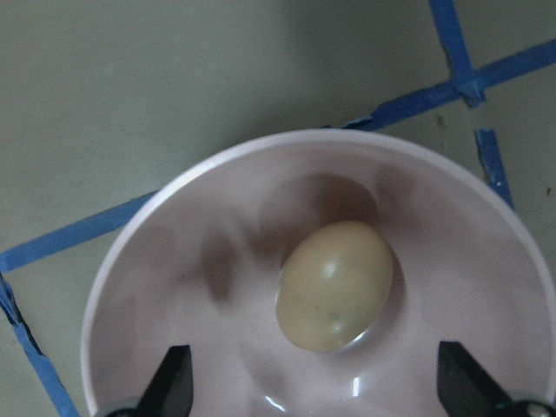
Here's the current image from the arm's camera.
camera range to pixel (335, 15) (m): 0.169
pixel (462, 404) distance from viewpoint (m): 0.125
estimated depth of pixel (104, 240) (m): 0.189
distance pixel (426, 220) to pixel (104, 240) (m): 0.144
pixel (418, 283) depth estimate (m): 0.178
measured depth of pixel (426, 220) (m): 0.159
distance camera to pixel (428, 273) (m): 0.172
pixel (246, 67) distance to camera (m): 0.173
